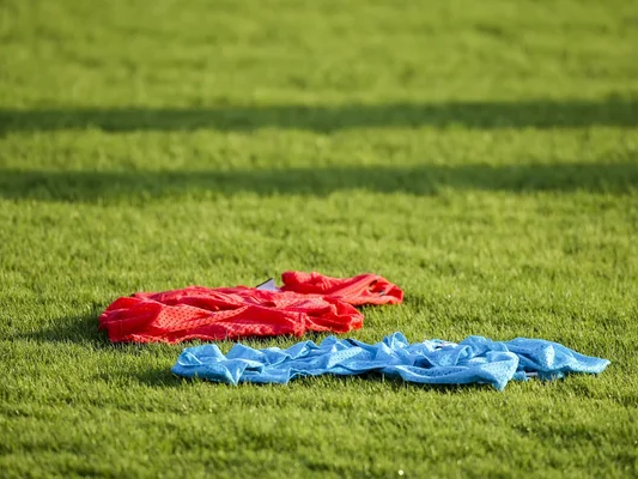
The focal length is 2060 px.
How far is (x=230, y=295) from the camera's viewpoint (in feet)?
49.1

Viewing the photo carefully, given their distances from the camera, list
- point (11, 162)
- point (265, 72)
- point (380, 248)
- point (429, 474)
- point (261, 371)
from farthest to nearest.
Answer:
point (265, 72)
point (11, 162)
point (380, 248)
point (261, 371)
point (429, 474)

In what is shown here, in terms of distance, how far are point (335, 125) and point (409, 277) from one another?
9269mm

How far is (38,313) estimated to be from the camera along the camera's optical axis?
49.2 ft

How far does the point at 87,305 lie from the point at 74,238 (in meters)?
3.38

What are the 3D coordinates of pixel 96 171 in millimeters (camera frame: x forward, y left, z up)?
(22564, 2441, 742)

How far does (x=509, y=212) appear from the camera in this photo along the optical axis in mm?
21081

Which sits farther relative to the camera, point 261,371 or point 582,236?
point 582,236

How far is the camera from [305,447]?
422 inches

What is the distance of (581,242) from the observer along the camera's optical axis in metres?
19.2

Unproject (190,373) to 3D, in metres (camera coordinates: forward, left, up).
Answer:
(12.36, 0.77, -0.80)

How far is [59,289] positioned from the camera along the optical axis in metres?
16.1

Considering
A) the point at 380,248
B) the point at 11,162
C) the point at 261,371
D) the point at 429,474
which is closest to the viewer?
the point at 429,474

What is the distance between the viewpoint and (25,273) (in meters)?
16.8

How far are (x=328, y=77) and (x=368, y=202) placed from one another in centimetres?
866

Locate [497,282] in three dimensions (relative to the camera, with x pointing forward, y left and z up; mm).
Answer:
(16912, -1468, -350)

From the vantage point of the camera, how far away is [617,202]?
21.6 m

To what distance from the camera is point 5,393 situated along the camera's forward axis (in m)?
12.1

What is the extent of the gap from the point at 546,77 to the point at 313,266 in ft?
44.3

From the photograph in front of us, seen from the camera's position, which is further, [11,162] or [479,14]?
[479,14]

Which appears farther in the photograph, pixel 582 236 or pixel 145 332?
pixel 582 236

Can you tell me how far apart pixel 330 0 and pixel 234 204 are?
15528 millimetres

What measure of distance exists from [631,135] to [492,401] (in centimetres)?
1443
